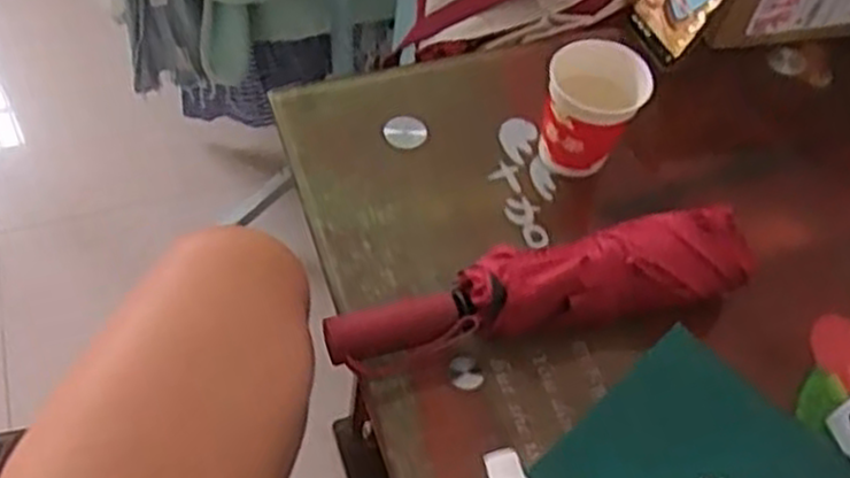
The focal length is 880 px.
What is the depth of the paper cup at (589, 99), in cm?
68.7
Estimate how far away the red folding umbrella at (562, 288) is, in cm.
61.5
